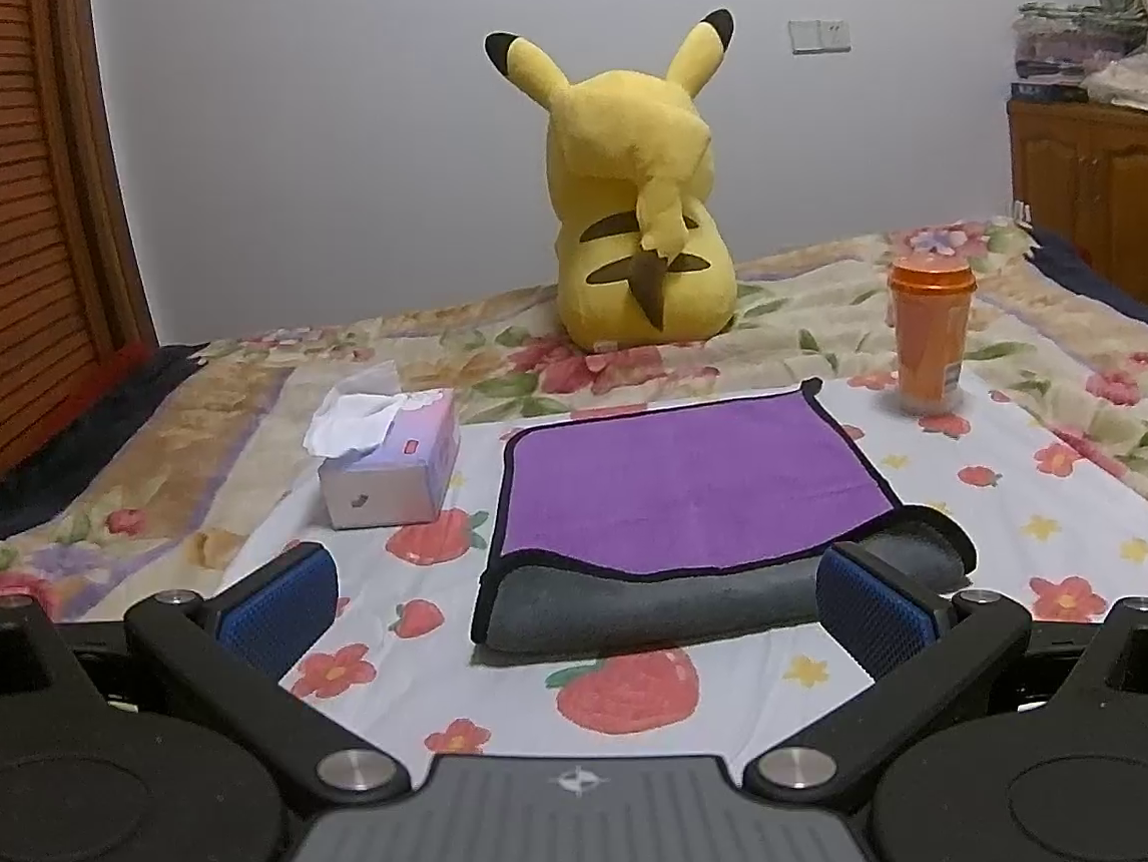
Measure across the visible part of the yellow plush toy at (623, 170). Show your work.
Real size ≈ 35.7 cm
Opposite edges: (613, 71), (642, 344)
Size in pixels = sqrt((642 - 613)^2 + (344 - 71)^2) = 275 px
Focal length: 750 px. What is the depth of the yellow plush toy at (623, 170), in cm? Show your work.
Distance from the camera = focal length * real size / size in pixels = 750 * 35.7 / 275 = 97.4 cm
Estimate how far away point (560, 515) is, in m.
0.559
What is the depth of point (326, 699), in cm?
38.7
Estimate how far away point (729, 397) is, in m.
0.747
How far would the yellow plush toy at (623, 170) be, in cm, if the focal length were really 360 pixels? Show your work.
Distance from the camera = focal length * real size / size in pixels = 360 * 35.7 / 275 = 46.7 cm
